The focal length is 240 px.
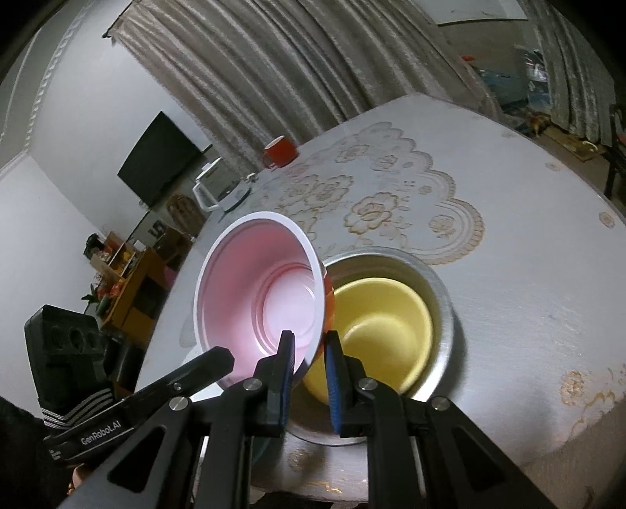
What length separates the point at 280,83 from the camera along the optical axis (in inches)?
54.06

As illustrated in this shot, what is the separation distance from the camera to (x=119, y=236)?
261.3 cm

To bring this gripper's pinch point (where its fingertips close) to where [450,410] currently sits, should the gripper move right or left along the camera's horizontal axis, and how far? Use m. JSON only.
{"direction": "right", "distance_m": 0.045}

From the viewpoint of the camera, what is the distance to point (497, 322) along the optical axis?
156 mm

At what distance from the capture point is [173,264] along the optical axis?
270.9cm

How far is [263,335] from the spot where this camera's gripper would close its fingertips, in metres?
0.06

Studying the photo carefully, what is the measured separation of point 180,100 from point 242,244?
2.14m

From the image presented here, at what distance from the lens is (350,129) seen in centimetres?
65.4

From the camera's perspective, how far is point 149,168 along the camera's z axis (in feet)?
6.27

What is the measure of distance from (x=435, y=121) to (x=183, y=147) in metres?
2.17

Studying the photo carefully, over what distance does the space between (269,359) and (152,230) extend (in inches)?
123.67

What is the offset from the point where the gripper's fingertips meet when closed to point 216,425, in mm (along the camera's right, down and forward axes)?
(-28, 8, -73)

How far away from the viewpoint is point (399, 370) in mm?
185

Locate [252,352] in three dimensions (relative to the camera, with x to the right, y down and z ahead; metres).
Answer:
(-0.042, 0.060, 0.174)

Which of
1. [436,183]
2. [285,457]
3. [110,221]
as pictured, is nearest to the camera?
[285,457]

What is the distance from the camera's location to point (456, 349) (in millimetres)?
169

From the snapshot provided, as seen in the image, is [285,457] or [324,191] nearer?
[285,457]

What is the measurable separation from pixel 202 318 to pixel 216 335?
1.7 cm

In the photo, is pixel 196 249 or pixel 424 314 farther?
pixel 196 249

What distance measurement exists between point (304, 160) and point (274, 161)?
13.5 cm

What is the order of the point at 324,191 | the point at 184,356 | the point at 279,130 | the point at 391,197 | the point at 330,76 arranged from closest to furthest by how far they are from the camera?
the point at 391,197 → the point at 184,356 → the point at 324,191 → the point at 330,76 → the point at 279,130

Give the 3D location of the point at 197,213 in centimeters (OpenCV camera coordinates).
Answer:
(-117.0, -63.6, 231.4)

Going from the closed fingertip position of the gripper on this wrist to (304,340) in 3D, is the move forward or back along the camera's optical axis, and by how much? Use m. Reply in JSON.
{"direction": "forward", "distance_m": 0.028}

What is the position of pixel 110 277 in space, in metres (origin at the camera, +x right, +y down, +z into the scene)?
(-2.561, 0.046, 2.362)

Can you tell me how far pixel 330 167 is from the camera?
21.16 inches

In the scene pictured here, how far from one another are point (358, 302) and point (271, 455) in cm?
18.7

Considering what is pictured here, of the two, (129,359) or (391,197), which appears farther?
(129,359)
